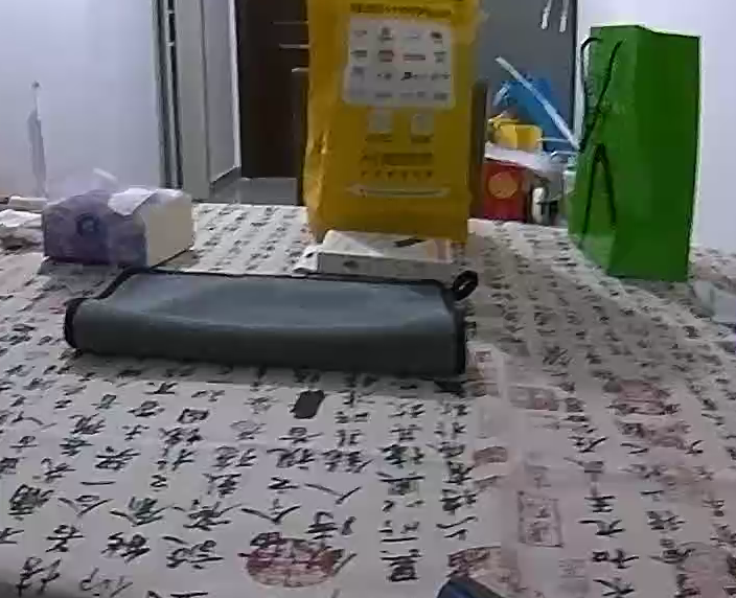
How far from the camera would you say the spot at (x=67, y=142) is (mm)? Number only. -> 3073
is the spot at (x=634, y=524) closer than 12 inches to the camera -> no
